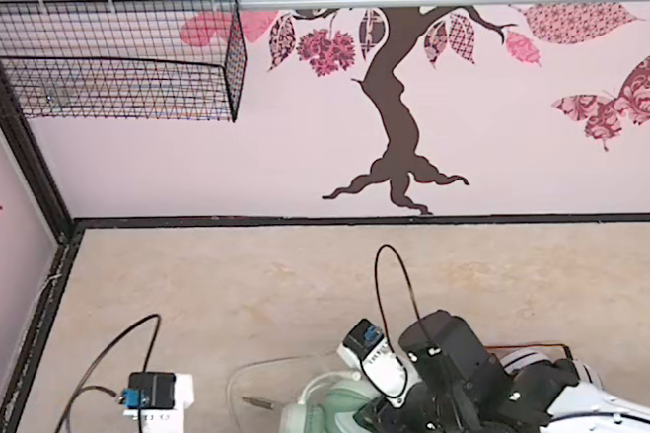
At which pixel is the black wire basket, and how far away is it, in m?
(86, 41), 0.958 m
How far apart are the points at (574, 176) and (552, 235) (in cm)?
10.8
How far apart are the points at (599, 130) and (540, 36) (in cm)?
21.5
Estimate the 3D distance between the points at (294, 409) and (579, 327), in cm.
50.8
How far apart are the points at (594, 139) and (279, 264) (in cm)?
55.8
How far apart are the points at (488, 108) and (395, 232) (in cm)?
25.9
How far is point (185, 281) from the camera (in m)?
1.16
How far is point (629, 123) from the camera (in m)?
1.16
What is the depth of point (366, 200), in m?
1.24
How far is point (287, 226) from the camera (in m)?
1.24
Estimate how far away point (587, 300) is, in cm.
113.1
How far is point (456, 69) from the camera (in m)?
1.06
